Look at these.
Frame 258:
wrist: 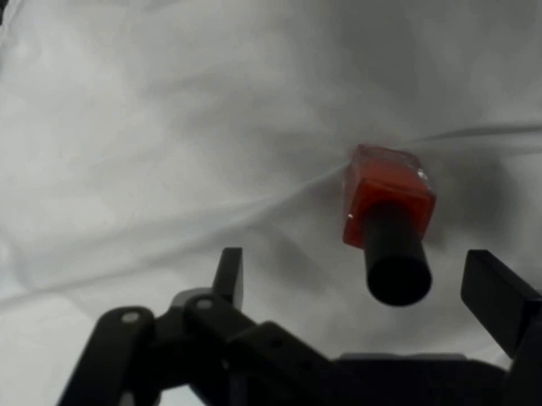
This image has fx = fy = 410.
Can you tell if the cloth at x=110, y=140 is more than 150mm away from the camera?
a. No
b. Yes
b
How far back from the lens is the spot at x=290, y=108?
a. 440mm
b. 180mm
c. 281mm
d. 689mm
b
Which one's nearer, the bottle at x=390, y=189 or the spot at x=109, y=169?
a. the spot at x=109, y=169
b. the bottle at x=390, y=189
b
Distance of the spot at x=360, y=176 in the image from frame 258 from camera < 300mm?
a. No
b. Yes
b
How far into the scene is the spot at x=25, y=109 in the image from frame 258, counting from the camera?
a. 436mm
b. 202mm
b
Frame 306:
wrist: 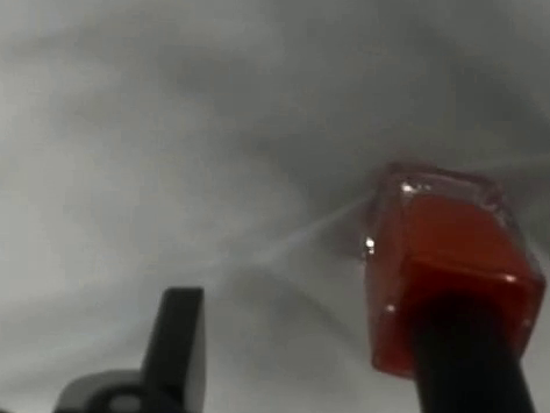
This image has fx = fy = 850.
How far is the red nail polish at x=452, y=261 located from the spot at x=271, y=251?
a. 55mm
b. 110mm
a
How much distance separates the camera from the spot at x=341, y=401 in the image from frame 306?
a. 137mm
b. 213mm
b
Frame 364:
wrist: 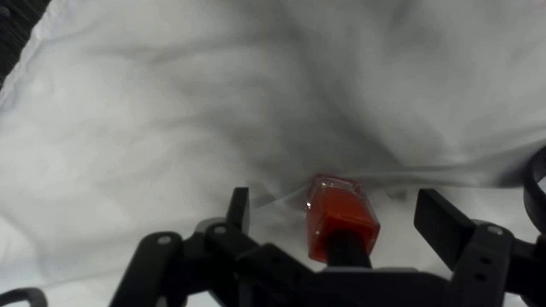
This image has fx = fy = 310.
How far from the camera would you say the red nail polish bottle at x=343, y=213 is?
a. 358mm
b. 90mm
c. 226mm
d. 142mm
d
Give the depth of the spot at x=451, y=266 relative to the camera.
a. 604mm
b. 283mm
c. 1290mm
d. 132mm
d
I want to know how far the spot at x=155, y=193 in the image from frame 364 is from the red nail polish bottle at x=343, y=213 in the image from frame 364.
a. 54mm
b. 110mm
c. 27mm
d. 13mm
b
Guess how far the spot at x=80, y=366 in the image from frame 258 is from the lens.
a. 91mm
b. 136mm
a
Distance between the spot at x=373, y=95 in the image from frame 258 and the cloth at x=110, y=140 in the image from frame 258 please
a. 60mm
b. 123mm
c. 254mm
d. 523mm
b
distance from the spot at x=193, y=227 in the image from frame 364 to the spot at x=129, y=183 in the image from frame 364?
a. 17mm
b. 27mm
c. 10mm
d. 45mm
d
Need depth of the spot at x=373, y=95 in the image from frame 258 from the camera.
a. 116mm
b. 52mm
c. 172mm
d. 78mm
c
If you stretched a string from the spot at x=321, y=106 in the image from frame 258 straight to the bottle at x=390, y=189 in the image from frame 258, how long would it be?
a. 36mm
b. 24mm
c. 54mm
c
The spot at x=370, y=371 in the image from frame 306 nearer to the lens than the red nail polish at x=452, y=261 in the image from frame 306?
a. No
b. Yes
a
